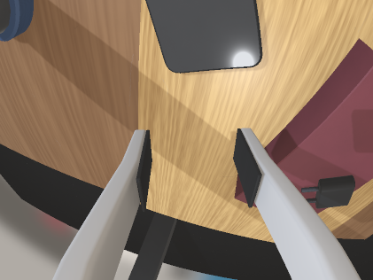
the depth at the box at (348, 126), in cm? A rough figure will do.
Roughly 13 cm from the viewpoint.
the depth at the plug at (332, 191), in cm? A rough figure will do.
Roughly 16 cm from the viewpoint.
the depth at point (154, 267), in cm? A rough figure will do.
Roughly 170 cm from the viewpoint.
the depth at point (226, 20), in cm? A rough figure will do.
Roughly 13 cm from the viewpoint.
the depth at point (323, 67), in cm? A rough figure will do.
Roughly 14 cm from the viewpoint.
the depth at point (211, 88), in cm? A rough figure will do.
Roughly 18 cm from the viewpoint.
